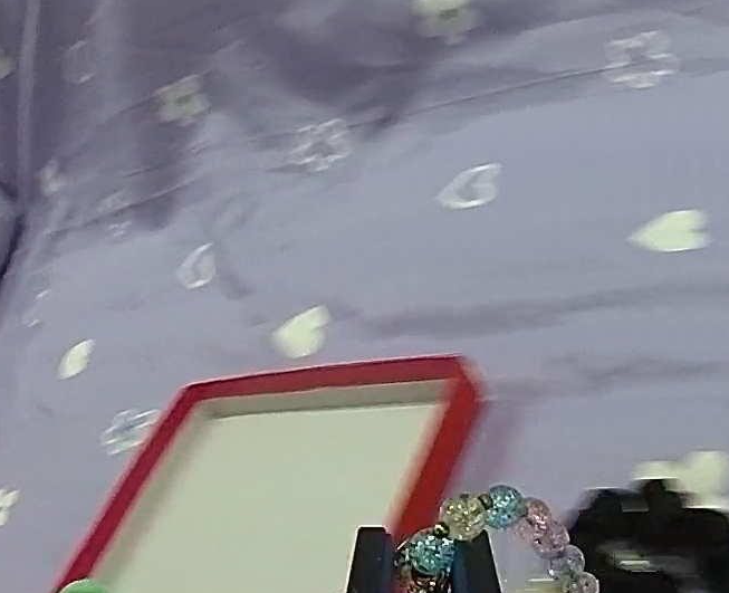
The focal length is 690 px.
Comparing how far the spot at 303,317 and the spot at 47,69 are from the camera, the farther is the spot at 47,69.
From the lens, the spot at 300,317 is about 46.6 cm away.
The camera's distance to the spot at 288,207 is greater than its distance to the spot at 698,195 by 18.8 cm.
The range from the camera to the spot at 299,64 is 51.7 cm.
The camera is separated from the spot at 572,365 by 30.7 cm.
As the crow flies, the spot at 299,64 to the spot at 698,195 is 31.9 cm.
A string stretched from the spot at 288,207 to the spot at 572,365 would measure 28.2 cm.
